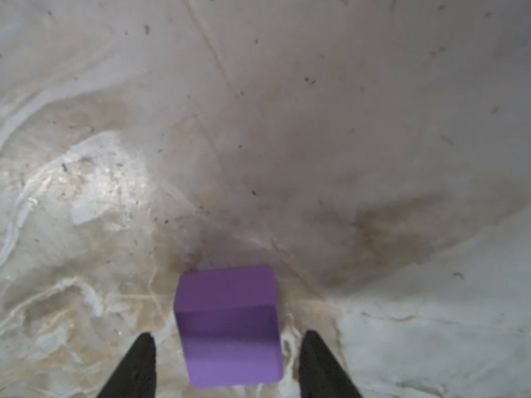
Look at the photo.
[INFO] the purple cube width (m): 0.028
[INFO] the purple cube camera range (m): 0.093
